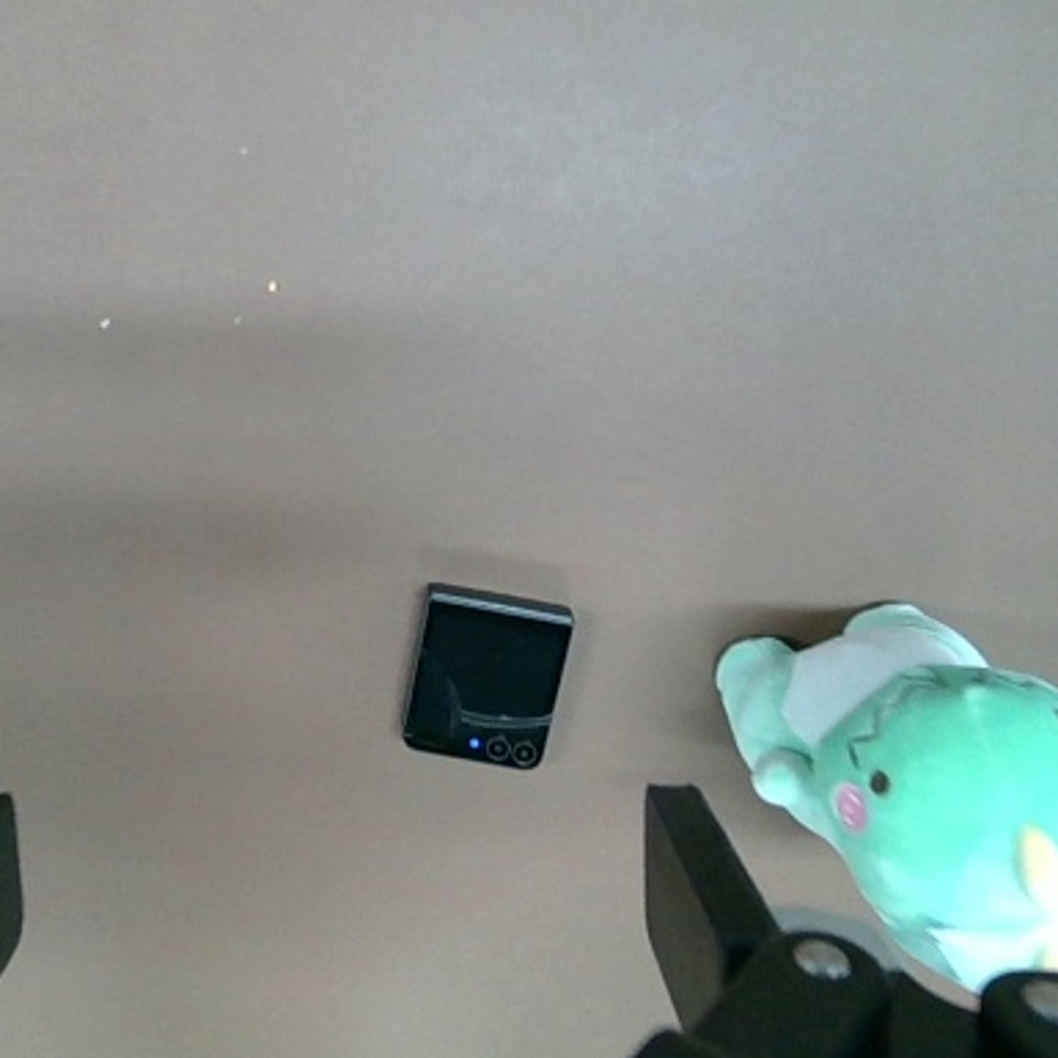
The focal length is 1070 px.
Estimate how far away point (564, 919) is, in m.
0.56
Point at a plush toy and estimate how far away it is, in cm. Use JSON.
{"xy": [979, 814], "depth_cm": 34.3}
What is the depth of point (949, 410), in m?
0.50
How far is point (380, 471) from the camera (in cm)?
51.5
